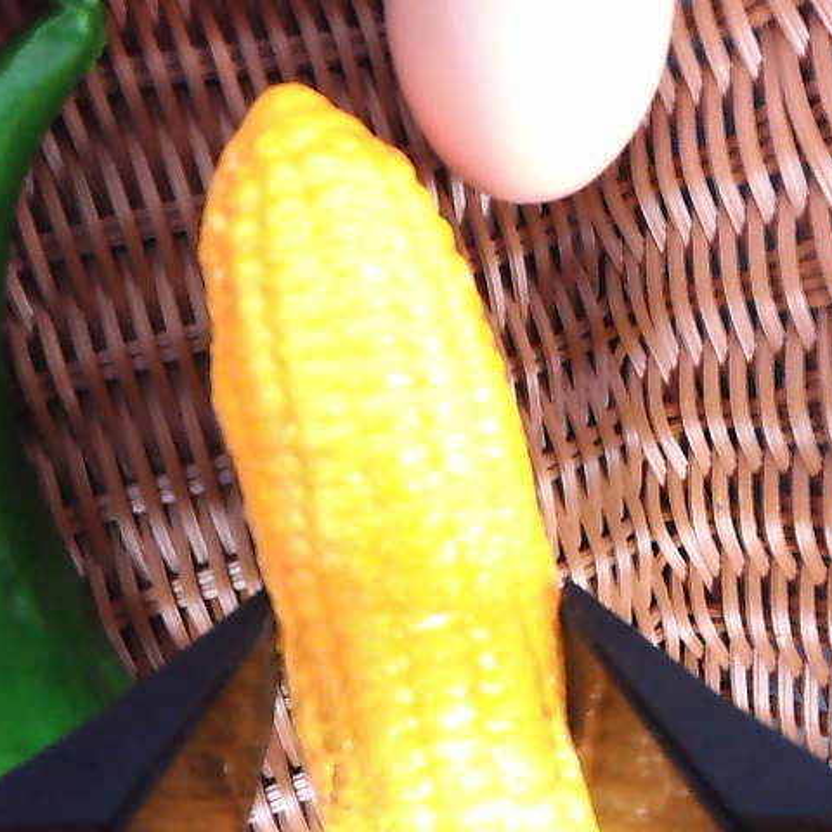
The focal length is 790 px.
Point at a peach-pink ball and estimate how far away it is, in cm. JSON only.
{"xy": [531, 78], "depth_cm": 11.5}
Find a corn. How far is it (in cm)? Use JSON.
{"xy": [377, 487], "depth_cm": 10.2}
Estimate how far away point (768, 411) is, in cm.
13.6
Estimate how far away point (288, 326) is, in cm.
10.2
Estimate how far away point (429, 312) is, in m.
0.108
